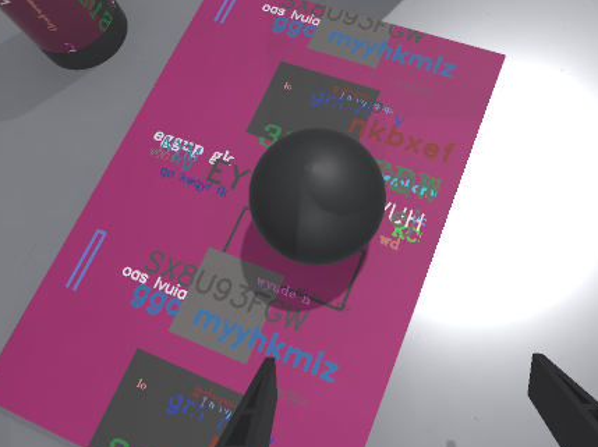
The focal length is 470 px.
(1) quick check: the ball near (x=317, y=197) left or right of the tool tip
Solution: Looks like left.
(2) Before grasping the book near (x=200, y=269), what lateral and vertical alignment move is needed?
Solution: 8.4cm left and 0.6cm up, roughly.
(3) From the fingertips, how would one move along the gripper's axes to arrive at pixel (x=498, y=177)?
Solution: 6.1cm right, 4.5cm up and 10.6cm forward to get there.
(4) how far ahead of the gripper tips is the book near (x=200, y=269) along its axis
Solution: The book near (x=200, y=269) is 8.0cm ahead.
